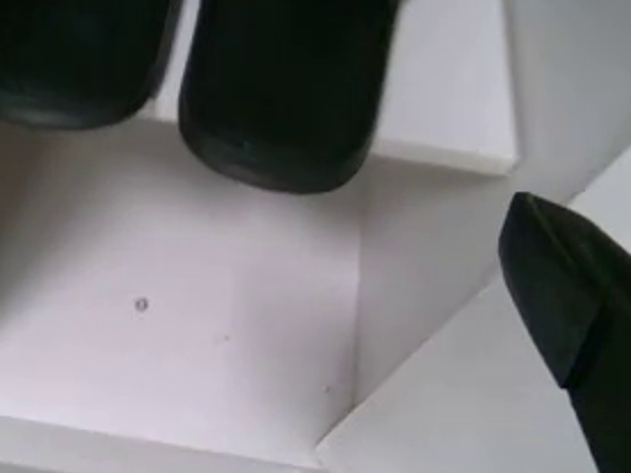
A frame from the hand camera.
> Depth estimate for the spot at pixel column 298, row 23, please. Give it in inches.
Somewhere near 10.2 in.
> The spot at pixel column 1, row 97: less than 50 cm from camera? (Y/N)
Y
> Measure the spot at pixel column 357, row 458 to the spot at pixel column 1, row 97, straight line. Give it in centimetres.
I get 23.8 cm.
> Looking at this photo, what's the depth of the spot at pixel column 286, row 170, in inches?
It's roughly 9.5 in from the lens.
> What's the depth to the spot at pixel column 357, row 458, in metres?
Estimated at 0.369 m.
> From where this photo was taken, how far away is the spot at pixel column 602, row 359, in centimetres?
Somewhere near 11.3 cm.
